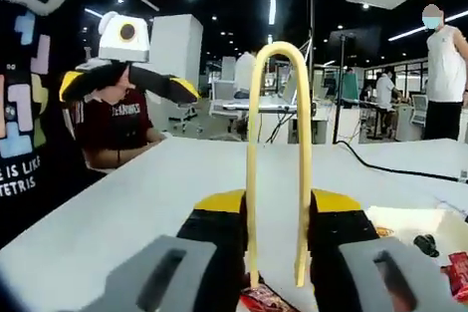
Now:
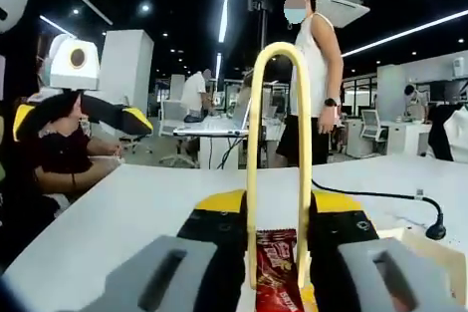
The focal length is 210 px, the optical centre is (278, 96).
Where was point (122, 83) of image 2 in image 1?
[173, 65]
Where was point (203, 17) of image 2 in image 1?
[252, 0]
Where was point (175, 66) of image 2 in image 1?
[226, 48]
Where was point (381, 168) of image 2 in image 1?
[426, 152]
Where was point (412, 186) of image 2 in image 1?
[457, 169]
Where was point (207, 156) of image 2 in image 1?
[256, 130]
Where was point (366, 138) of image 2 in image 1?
[416, 123]
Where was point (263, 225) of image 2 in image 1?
hidden
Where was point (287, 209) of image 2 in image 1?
[330, 184]
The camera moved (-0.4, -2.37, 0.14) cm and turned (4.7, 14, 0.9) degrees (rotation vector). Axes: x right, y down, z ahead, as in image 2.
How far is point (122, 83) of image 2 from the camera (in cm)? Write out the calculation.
Match in image 1: (173, 65)
Lens distortion: too large to triangulate
Depth by eye ~ 362.9 cm
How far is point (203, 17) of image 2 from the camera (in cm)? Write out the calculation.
Match in image 1: (252, 0)
Lens distortion: too large to triangulate
Depth by eye ~ 402.2 cm
